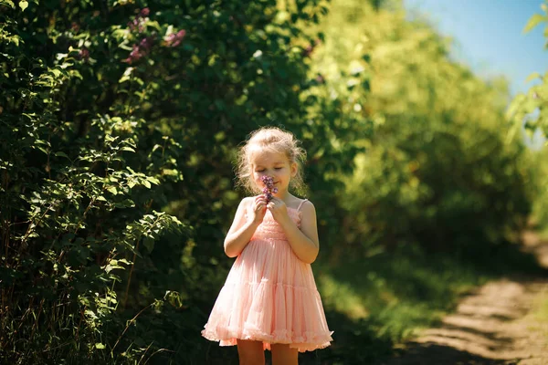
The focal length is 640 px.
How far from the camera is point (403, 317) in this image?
680cm

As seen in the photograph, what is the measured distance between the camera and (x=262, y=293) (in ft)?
10.3

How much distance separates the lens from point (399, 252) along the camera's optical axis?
10930 mm

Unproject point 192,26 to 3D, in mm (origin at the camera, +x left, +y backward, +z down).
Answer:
(616, -4836, -1173)

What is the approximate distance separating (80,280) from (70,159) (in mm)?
815

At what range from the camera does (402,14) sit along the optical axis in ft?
39.0

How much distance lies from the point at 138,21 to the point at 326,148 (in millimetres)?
2157

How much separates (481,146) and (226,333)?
9286 mm

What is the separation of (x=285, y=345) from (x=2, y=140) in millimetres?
1823

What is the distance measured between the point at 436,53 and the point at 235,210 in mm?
6915

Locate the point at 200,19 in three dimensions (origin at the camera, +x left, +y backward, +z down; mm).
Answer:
(570, -4977, -1263)

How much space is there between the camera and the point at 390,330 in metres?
6.05

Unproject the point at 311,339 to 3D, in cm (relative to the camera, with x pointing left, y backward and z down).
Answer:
(-19, -314, 77)

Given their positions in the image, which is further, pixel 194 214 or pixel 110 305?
pixel 194 214

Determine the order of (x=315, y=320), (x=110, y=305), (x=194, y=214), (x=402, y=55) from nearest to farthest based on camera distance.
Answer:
(x=315, y=320), (x=110, y=305), (x=194, y=214), (x=402, y=55)

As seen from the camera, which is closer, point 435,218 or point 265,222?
point 265,222

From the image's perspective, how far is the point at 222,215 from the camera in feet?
18.7

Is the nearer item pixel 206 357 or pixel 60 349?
pixel 60 349

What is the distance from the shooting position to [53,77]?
11.7 feet

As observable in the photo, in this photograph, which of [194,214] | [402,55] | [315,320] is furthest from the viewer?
[402,55]

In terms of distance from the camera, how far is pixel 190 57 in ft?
16.5

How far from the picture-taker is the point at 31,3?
4141mm

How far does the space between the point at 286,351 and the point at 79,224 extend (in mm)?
1284
